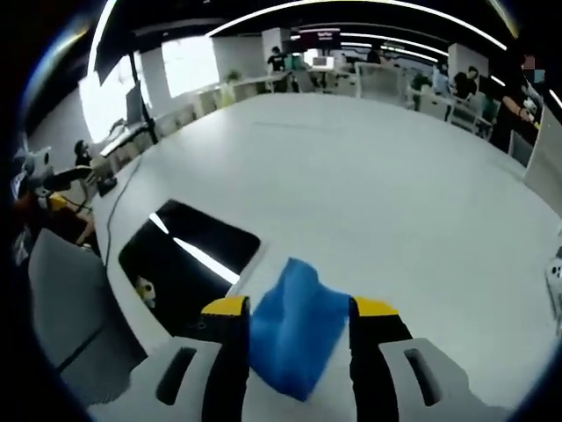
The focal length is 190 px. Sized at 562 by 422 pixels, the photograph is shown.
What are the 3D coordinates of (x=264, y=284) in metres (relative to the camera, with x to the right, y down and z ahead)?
(-0.027, 0.071, 0.180)

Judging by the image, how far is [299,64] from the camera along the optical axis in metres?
2.857

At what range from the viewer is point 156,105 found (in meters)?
3.154

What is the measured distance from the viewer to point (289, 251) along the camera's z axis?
206mm

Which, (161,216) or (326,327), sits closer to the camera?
(326,327)

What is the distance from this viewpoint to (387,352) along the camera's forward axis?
51mm

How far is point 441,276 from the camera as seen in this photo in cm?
15.6

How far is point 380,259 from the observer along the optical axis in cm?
18.6

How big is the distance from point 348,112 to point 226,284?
2.258 ft

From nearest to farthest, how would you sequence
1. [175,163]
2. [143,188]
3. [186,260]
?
[186,260]
[143,188]
[175,163]

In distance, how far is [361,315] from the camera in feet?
0.277

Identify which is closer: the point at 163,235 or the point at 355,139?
the point at 163,235

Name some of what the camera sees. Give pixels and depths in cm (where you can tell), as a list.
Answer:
- mirror [180,264]
- blue cleaning cloth [295,327]: 12.9 cm
- white table [413,185]: 27.3 cm

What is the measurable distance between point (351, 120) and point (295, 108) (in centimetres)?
25.8

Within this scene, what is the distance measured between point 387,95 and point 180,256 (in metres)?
1.844

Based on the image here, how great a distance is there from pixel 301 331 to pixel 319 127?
0.496 metres

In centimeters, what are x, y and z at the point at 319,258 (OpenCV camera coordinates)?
(3.1, 4.6, 19.7)

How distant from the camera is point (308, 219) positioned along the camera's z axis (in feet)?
0.783
